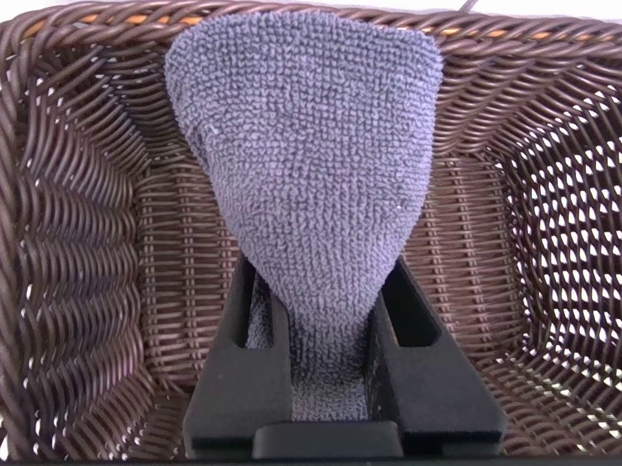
How much distance separates the camera from the rolled dark grey cloth near (308, 129)? [mm] Roughly is fine. Just the number.
109
Tell me which of pixel (124, 336) and the woven basket floor near (61, 227) sits nearer to the lens.
woven basket floor near (61, 227)
More than 200 millimeters between the camera and pixel (57, 333)?
no
From the rolled dark grey cloth near (308, 129), how far is pixel (133, 39)? [mm] Roughly is fine. Just the number.
87
Can you tell how far pixel (410, 26) is from the camera? [mm] Roughly is fine. Just the number.
170
